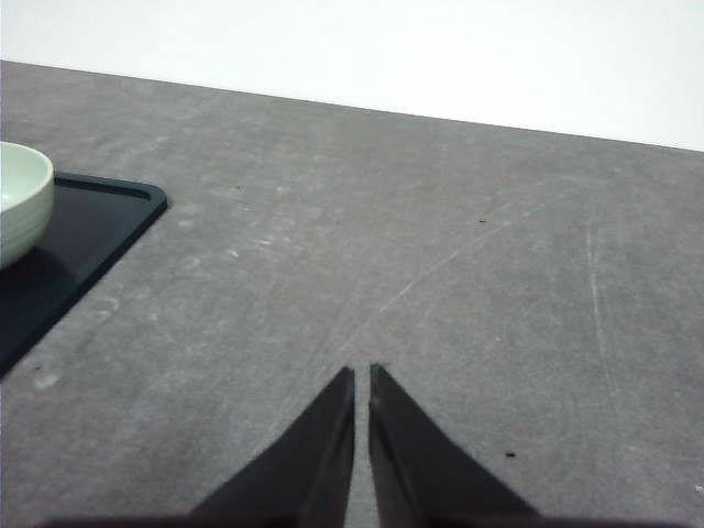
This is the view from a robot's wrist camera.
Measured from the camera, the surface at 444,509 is 7cm away.
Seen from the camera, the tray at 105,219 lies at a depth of 39cm.
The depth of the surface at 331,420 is 9cm.
